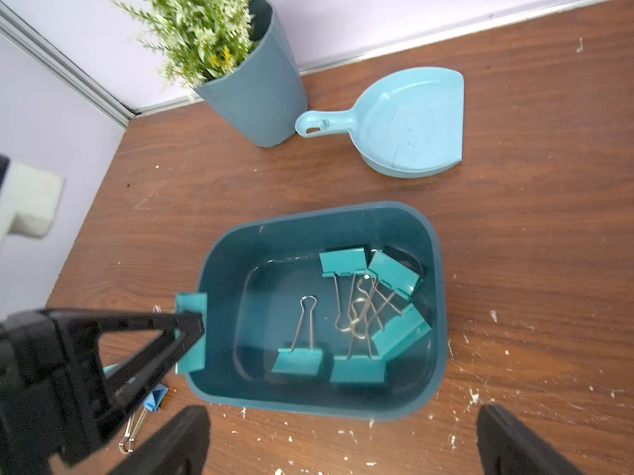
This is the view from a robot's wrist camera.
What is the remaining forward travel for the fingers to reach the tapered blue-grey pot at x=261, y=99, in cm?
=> 34 cm
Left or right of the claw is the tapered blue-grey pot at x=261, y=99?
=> left
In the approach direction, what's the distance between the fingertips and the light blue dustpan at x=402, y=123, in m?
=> 0.33 m
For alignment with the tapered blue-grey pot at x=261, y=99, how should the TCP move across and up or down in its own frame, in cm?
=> left by 8 cm; up by 9 cm
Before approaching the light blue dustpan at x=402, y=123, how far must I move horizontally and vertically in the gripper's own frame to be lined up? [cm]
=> right by 9 cm; up by 6 cm
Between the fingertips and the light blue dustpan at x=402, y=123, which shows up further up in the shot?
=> the light blue dustpan at x=402, y=123
